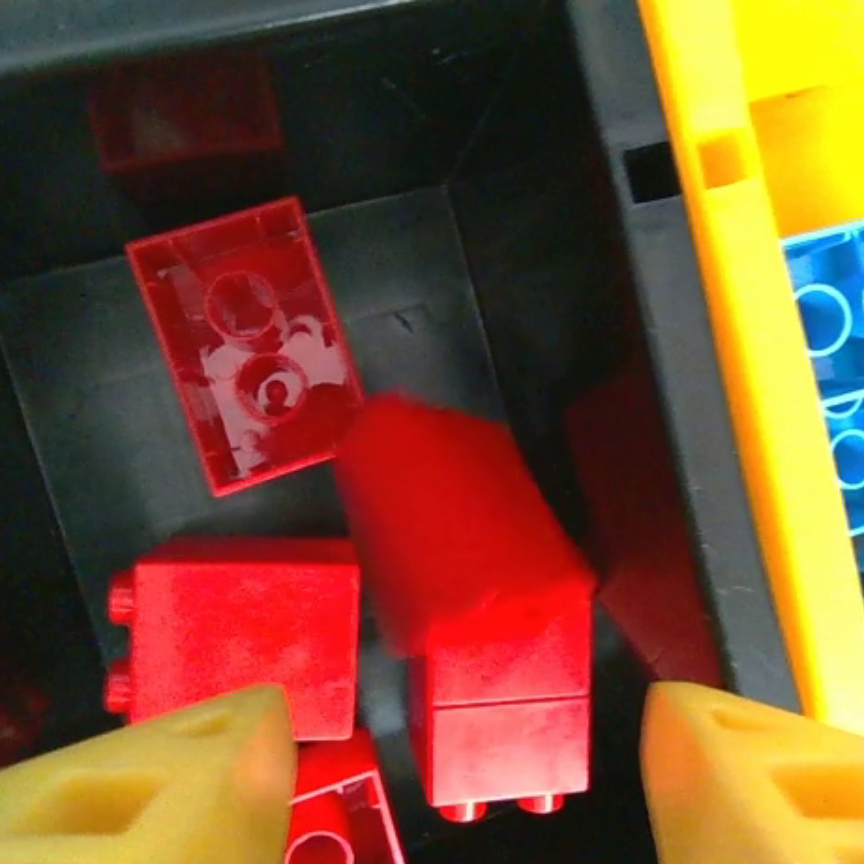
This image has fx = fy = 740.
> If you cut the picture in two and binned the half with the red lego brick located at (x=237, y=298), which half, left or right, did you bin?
left
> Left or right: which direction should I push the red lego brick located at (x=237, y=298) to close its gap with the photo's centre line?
right
